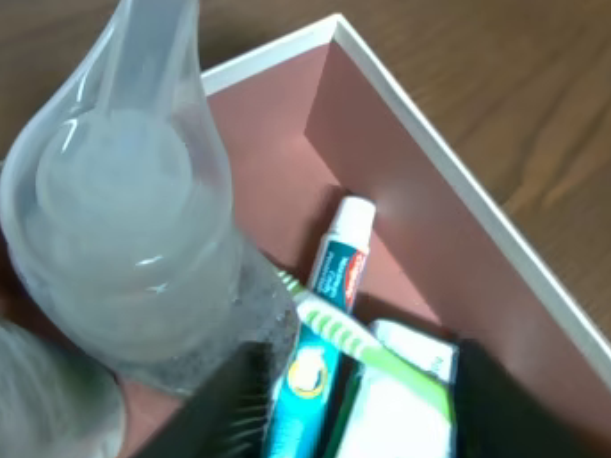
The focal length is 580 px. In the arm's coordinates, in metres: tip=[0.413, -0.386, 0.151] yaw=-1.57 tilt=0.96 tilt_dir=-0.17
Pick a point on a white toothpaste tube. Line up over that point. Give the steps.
White toothpaste tube: at (339, 262)
Where the gripper would land: (255, 424)
Offset right in the image ≈ 0.028 m
Offset up in the image ≈ 0.061 m
Image right, in the arm's axes = (cos(yaw), sin(yaw)) = (cos(-1.57), sin(-1.57)) = (0.001, -1.000)
Image up, in the arm's axes = (-sin(yaw), cos(yaw)) = (1.000, 0.001)
Move = offset right × image right + offset up × image up = 0.028 × (0.001, -1.000) + 0.061 × (1.000, 0.001) = (0.061, -0.028) m
Target = tip + move = (0.413, -0.386) + (0.061, -0.028) = (0.474, -0.414) m
Length of the move = √(0.061² + (-0.028)²) = 0.067 m
Lined up before the move (within 0.02 m)? 0.067 ≥ 0.02, so no
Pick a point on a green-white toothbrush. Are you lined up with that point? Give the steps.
Green-white toothbrush: at (351, 328)
Where the gripper would land: (255, 424)
Offset right in the image ≈ 0.031 m
Offset up in the image ≈ 0.032 m
Image right, in the arm's axes = (cos(yaw), sin(yaw)) = (cos(-1.57), sin(-1.57)) = (0.001, -1.000)
Image up, in the arm's axes = (-sin(yaw), cos(yaw)) = (1.000, 0.001)
Move = offset right × image right + offset up × image up = 0.031 × (0.001, -1.000) + 0.032 × (1.000, 0.001) = (0.032, -0.031) m
Target = tip + move = (0.413, -0.386) + (0.032, -0.031) = (0.445, -0.417) m
Length of the move = √(0.032² + (-0.031)²) = 0.045 m
Lined up (within 0.02 m)? 0.045 ≥ 0.02, so no
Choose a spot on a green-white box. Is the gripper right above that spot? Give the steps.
Green-white box: at (405, 414)
Where the gripper would land: (255, 424)
Offset right in the image ≈ 0.051 m
Offset up in the image ≈ 0.003 m
Image right, in the arm's axes = (cos(yaw), sin(yaw)) = (cos(-1.57), sin(-1.57)) = (0.001, -1.000)
Image up, in the arm's axes = (-sin(yaw), cos(yaw)) = (1.000, 0.001)
Move = offset right × image right + offset up × image up = 0.051 × (0.001, -1.000) + 0.003 × (1.000, 0.001) = (0.003, -0.051) m
Target = tip + move = (0.413, -0.386) + (0.003, -0.051) = (0.416, -0.437) m
Length of the move = √(0.003² + (-0.051)²) = 0.051 m
Lined up (within 0.02 m)? 0.051 ≥ 0.02, so no
